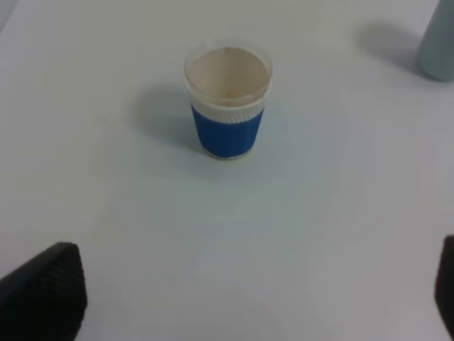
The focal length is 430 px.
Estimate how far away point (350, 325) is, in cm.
32.7
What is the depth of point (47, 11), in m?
0.57
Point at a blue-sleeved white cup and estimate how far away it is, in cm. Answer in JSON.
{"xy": [228, 72], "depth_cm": 38.1}
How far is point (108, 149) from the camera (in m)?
0.43
